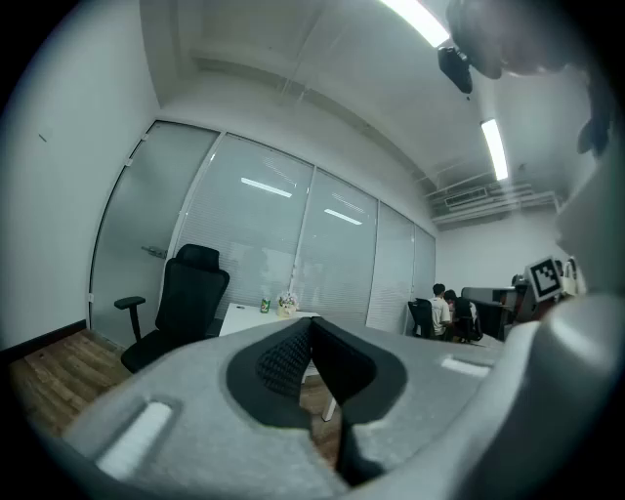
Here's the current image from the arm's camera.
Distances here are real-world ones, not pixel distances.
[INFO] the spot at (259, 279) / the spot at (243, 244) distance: 0.34 m
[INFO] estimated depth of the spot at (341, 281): 1.65 m
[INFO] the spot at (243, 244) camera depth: 1.23 m
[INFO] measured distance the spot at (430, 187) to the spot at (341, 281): 3.51 m
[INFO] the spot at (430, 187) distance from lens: 3.01 m
